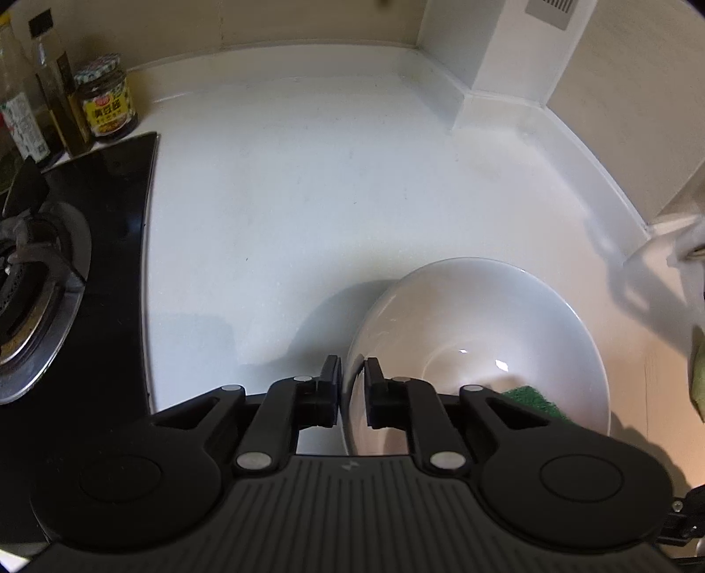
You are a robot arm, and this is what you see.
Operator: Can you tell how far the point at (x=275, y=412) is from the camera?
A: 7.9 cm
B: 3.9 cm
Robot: A
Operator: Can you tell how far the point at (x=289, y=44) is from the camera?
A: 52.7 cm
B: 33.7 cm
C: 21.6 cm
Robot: B
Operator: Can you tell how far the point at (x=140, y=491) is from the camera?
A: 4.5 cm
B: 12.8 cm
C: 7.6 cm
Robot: A
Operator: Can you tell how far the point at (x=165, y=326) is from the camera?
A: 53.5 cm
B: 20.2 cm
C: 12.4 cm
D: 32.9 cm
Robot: B
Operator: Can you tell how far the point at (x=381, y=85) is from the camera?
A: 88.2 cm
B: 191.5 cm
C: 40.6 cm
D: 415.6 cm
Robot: C
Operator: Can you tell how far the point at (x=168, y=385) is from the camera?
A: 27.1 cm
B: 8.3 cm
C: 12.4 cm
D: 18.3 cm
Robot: D
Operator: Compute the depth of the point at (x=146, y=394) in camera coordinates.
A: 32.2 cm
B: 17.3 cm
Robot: B
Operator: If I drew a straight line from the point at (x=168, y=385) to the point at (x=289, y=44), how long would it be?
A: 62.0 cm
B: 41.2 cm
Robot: B
